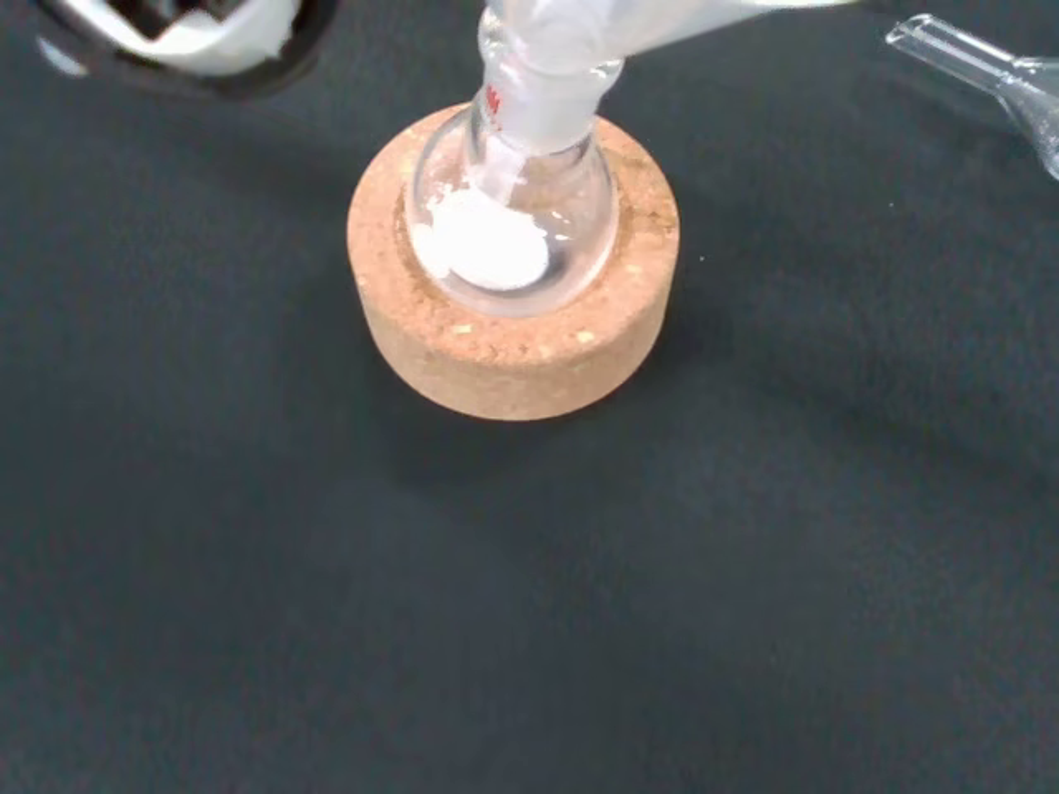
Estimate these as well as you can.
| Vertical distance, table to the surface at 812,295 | 0.0 centimetres. |
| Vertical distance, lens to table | 22.1 centimetres. |
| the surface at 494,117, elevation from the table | 6.9 centimetres. |
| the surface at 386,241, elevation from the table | 2.8 centimetres. |
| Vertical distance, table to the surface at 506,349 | 2.8 centimetres. |
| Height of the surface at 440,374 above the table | 1.6 centimetres. |
